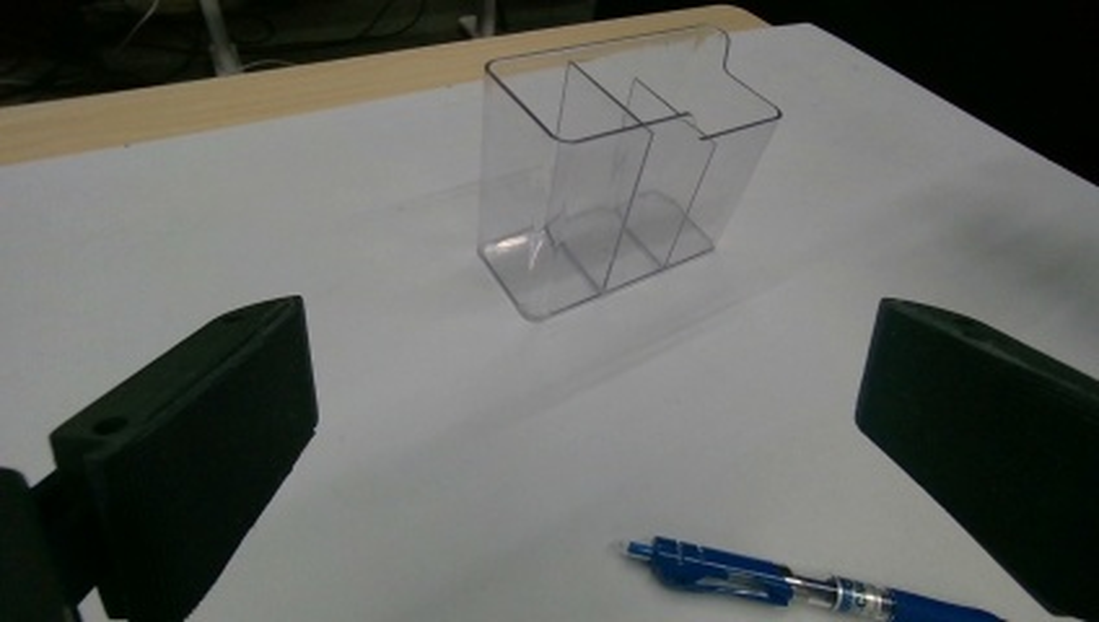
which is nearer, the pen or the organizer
The pen is in front.
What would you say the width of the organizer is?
13.7 cm, roughly.
